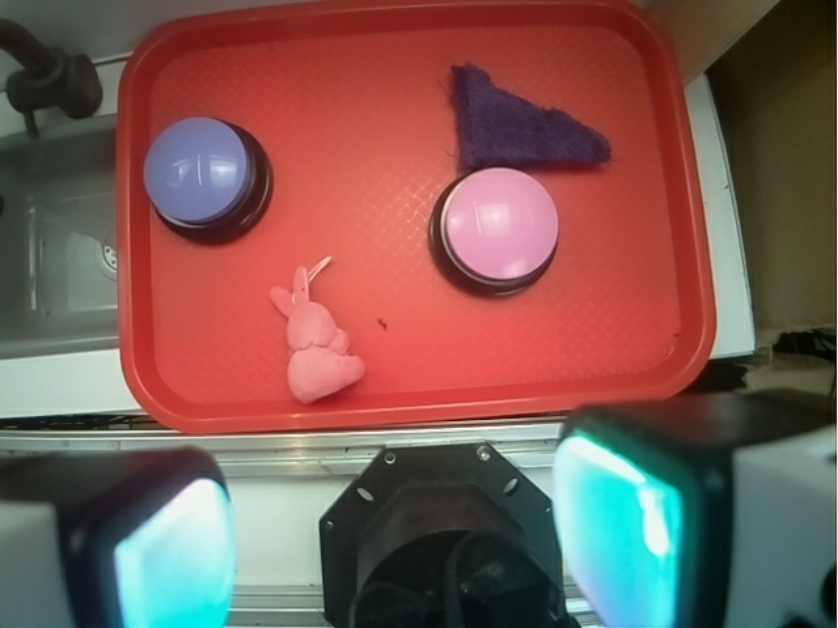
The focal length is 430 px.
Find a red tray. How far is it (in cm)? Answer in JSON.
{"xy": [380, 157], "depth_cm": 33.2}
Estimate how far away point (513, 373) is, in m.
0.320
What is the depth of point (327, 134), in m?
0.333
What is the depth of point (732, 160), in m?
0.329
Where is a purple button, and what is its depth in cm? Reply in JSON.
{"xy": [203, 173], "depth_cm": 30.2}
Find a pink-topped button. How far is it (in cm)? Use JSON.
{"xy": [498, 229], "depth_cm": 29.7}
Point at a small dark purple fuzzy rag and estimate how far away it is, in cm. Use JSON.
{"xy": [517, 124], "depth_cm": 32.4}
